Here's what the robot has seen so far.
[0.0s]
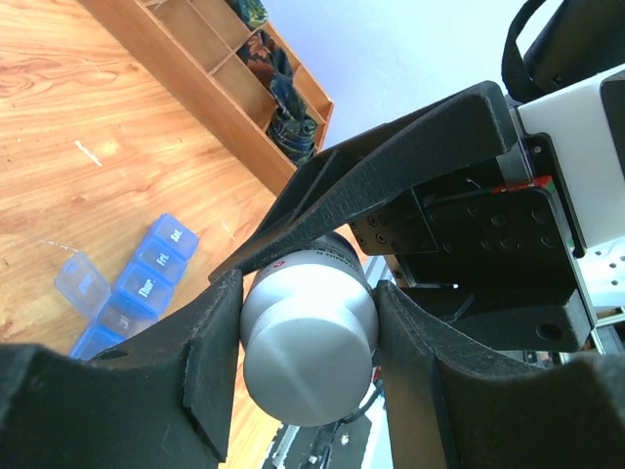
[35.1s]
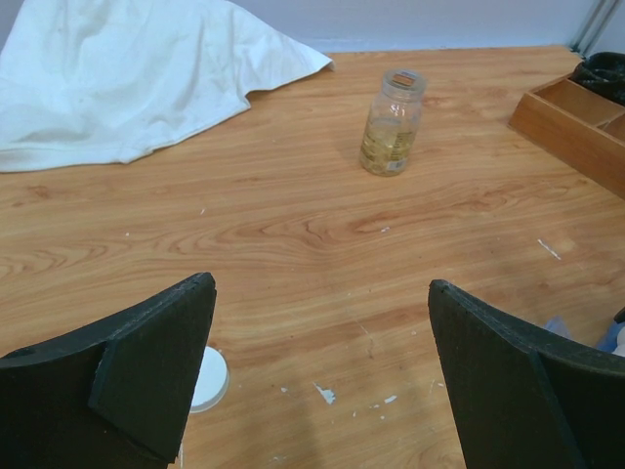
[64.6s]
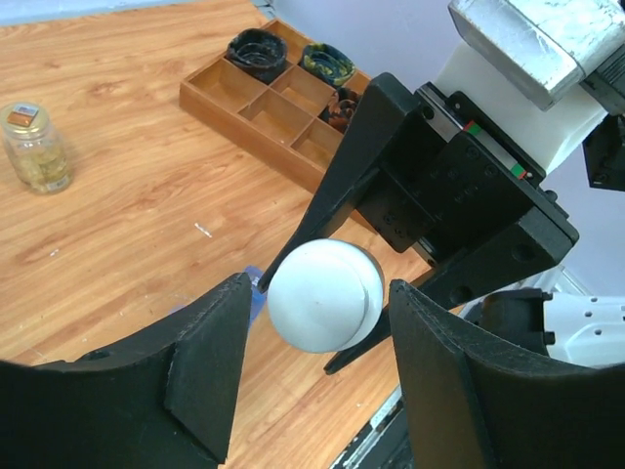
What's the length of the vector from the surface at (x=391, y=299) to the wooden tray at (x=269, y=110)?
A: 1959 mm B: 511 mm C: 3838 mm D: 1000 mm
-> B
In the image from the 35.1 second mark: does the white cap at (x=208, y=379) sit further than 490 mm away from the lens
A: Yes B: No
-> B
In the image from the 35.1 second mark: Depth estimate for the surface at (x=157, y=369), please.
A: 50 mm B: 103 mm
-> B
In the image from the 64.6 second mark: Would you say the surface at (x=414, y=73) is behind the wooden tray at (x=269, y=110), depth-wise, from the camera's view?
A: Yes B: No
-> A
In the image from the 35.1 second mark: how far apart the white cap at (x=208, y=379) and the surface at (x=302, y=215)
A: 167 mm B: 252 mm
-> A
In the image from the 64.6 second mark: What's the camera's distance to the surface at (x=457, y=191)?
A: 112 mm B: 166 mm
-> B
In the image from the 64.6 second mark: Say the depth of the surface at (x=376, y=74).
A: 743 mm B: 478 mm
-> A
